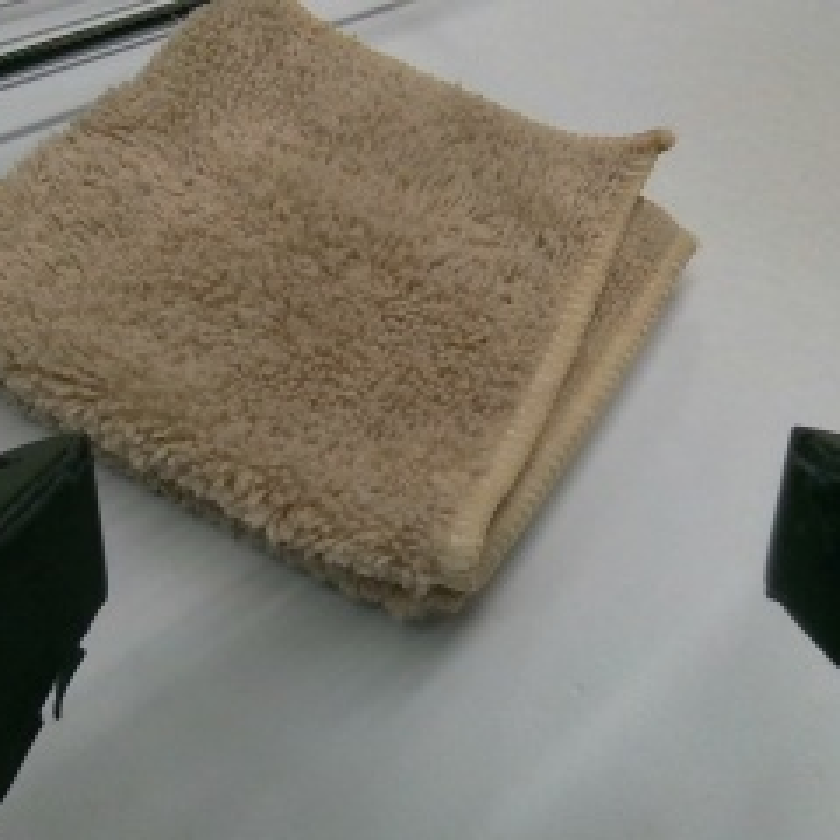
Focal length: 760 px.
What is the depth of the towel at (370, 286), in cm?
16.4
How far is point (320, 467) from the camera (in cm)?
13.0
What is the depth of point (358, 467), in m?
0.13
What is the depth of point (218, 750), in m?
0.12
